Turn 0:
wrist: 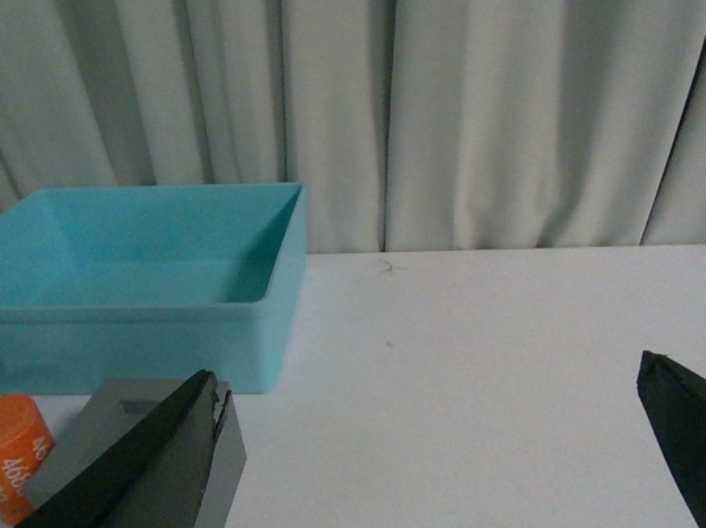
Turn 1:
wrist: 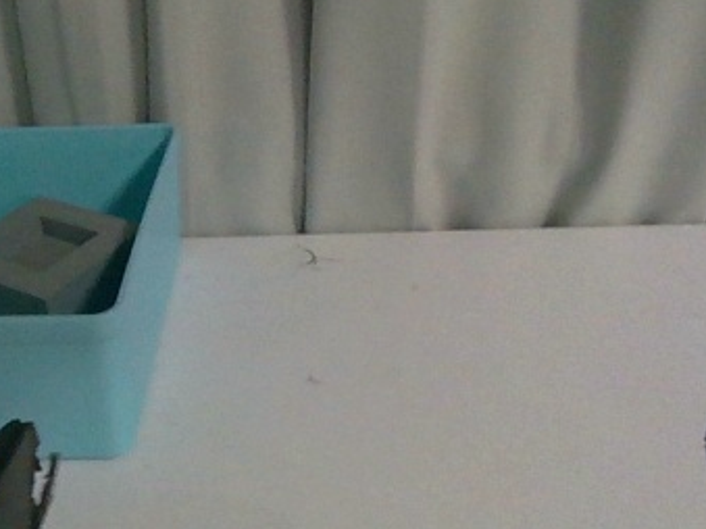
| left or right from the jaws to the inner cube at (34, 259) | left |
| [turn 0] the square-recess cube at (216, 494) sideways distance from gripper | left: 4.2 inches |
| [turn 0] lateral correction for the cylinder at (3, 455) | left |
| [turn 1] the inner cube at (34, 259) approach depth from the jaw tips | 13.5 inches |
